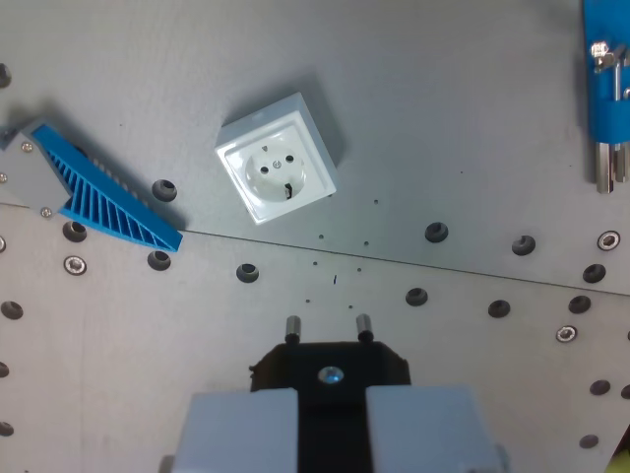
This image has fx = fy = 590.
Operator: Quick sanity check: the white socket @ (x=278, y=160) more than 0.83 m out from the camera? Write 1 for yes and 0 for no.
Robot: 0
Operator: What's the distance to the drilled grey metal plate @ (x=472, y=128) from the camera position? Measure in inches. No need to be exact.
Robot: roughly 17 in
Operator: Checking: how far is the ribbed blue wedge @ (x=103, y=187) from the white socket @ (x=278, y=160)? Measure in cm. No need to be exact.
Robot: roughly 12 cm
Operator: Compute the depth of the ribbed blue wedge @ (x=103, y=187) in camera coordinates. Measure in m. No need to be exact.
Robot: roughly 0.42 m
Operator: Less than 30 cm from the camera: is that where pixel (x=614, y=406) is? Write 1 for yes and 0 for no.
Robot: 0
